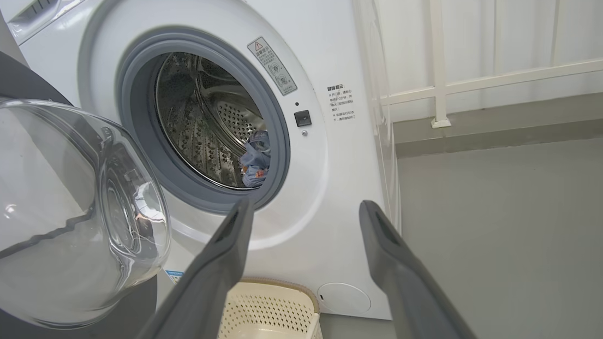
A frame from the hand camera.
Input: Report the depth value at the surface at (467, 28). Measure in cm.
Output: Looks like 91.9cm.
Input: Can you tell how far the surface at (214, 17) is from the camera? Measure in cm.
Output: Depth: 34.3cm.
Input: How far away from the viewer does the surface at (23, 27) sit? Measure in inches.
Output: 16.7in, roughly.
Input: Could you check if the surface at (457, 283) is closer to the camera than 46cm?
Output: no
